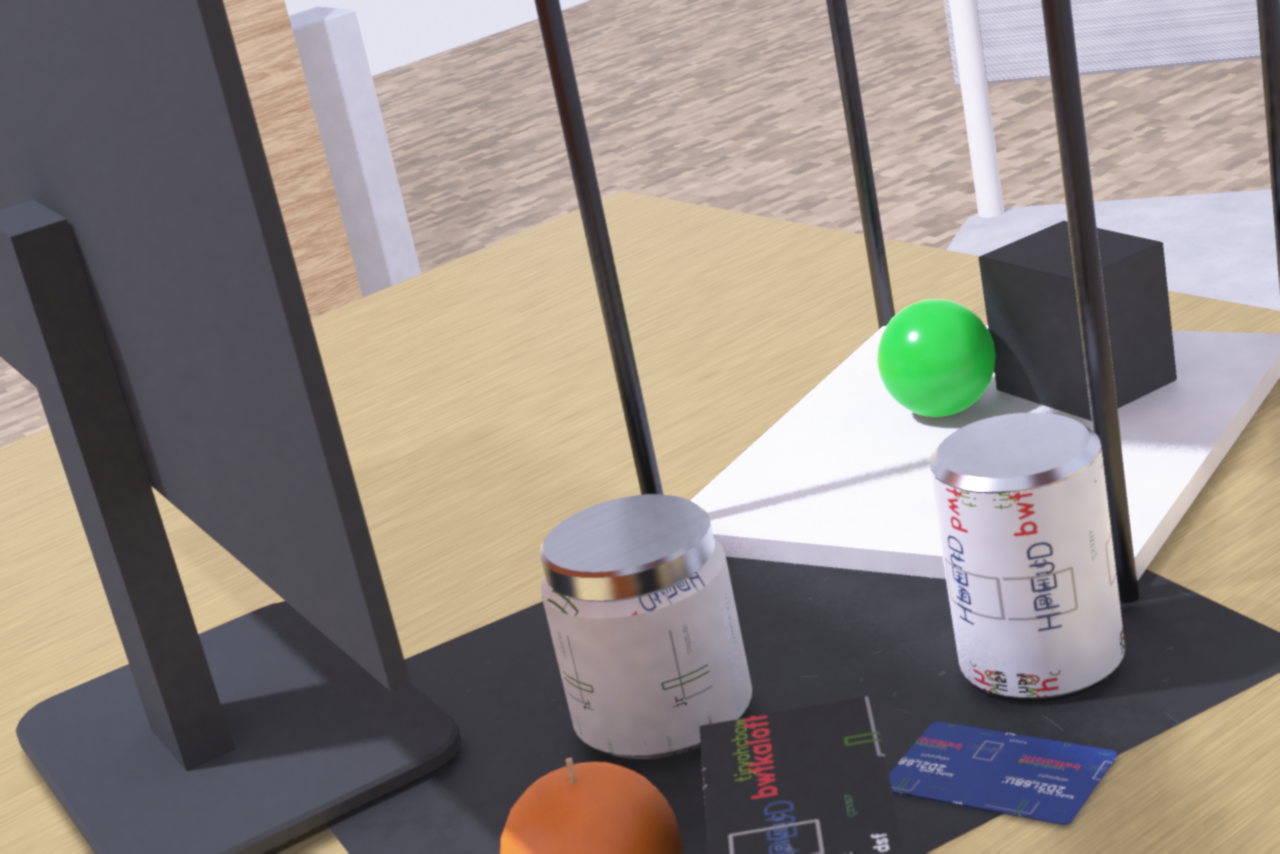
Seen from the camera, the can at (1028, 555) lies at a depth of 86.8 cm.
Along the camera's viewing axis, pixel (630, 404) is 107.2 cm out.
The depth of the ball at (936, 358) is 112.9 cm.
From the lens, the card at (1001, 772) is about 85.6 cm away.
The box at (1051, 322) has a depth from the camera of 112.1 cm.
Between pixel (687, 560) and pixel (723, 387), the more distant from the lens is pixel (723, 387).
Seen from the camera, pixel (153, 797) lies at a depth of 95.6 cm.
